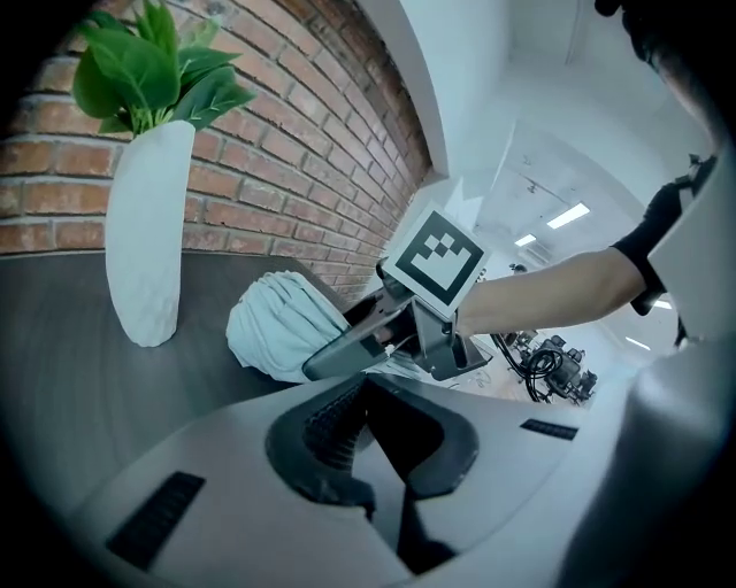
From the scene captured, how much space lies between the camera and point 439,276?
0.395 ft

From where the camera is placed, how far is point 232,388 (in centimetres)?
13.2

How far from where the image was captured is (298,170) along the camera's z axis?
0.358m

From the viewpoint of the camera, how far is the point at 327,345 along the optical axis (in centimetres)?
14.9

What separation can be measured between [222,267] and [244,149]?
0.237m

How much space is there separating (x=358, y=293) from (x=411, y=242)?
95.0 centimetres

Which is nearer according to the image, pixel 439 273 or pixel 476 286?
pixel 439 273

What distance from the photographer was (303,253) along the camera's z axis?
53.2 cm

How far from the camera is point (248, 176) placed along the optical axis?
0.279m

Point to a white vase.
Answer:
(143, 229)

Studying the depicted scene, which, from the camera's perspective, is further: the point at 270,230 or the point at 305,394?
the point at 270,230

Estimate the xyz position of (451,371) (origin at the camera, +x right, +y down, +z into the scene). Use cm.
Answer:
(8.6, 8.2, 15.8)

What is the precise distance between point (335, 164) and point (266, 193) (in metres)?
0.217

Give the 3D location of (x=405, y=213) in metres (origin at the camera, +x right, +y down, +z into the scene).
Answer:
(0.224, -0.457, 0.951)

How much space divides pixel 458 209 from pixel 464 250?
132.5cm

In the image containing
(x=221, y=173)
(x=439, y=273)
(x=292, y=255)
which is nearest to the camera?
(x=439, y=273)

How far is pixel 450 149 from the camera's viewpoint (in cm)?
62.0

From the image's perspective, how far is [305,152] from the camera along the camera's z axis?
339 mm
